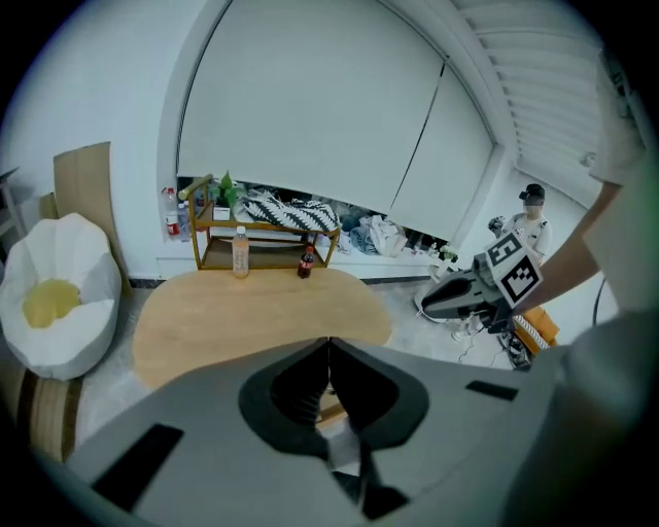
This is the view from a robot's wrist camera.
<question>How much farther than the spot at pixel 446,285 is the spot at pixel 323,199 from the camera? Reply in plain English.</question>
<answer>The depth gap between the spot at pixel 446,285 and the farther spot at pixel 323,199 is 3.3 ft.</answer>
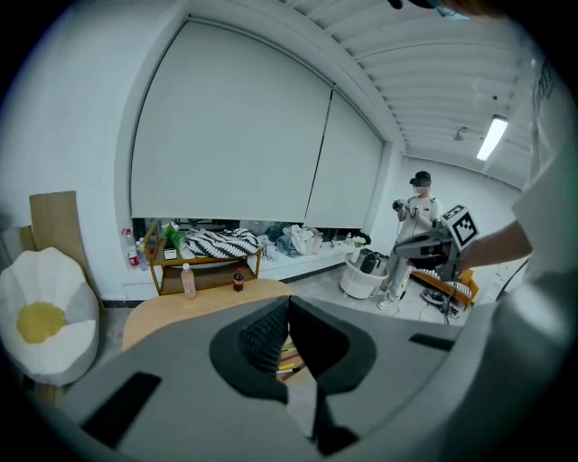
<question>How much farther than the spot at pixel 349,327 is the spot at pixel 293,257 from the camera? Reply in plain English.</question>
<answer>The depth gap between the spot at pixel 349,327 and the farther spot at pixel 293,257 is 5.0 ft.</answer>
